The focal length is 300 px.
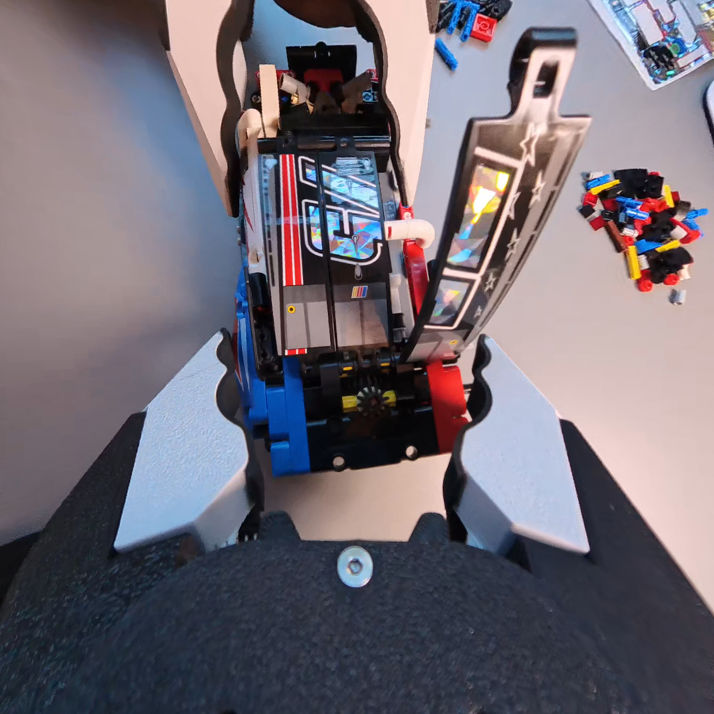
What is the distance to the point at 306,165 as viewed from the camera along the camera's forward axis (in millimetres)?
123

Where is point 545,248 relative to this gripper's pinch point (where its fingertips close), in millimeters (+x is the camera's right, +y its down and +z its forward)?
(128, -59, 52)

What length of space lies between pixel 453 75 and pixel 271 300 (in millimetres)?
233

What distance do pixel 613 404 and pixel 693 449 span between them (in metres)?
0.059

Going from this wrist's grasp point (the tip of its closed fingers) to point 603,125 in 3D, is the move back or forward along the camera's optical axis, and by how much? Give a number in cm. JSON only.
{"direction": "forward", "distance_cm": 7.1}

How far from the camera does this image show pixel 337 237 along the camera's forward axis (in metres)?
0.119

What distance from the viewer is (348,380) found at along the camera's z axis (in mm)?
132

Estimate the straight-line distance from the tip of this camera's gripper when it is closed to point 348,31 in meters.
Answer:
0.229

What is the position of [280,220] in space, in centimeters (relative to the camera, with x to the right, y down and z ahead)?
(-3.0, -5.4, 11.8)

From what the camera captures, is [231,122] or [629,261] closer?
[231,122]

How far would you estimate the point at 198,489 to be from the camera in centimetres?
6.5

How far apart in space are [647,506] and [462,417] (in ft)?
0.516

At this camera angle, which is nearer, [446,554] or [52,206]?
[446,554]

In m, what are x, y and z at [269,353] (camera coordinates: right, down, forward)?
(-0.036, -0.001, 0.125)

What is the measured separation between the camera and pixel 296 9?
0.512 ft

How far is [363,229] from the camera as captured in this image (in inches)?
4.76

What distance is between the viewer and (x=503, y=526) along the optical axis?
2.41 inches

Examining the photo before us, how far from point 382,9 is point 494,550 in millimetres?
184

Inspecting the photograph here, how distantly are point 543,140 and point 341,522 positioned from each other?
180mm

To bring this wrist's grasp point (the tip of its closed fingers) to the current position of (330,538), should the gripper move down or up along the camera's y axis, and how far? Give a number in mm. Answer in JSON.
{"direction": "down", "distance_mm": 115}

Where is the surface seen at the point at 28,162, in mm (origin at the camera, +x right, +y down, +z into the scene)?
(-199, -118, 182)

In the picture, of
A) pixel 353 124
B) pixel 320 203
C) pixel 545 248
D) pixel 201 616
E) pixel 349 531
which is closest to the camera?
pixel 201 616

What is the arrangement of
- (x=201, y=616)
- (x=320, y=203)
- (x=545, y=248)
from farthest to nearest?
(x=545, y=248) > (x=320, y=203) > (x=201, y=616)

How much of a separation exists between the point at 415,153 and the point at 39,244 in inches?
8.63

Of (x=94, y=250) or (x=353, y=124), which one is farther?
(x=94, y=250)

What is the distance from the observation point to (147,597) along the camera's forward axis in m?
0.047

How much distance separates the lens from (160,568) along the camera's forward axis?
5.2 centimetres
